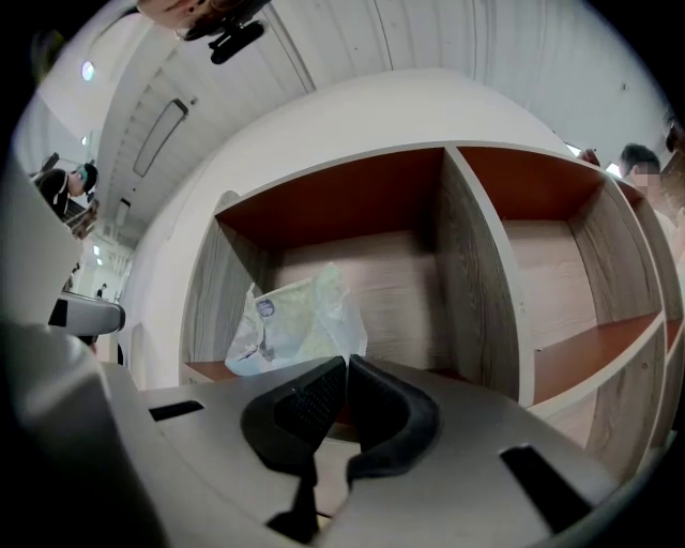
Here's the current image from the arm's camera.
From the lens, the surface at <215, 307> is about 0.193 metres away.
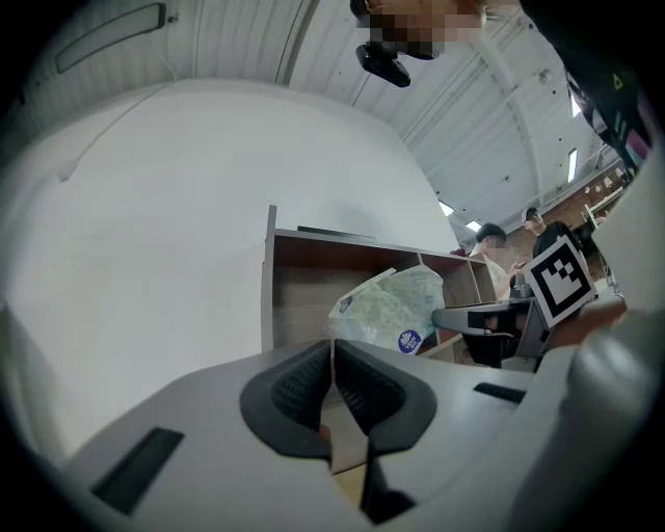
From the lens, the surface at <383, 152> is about 0.772 metres away.
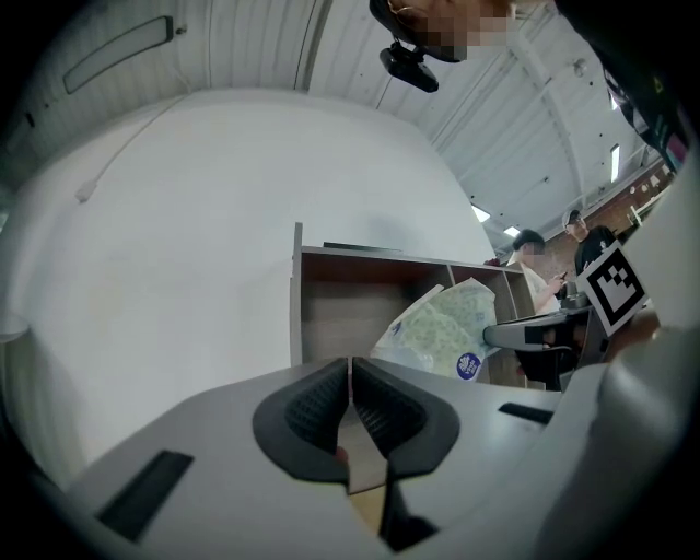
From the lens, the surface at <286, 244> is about 0.385 metres away.
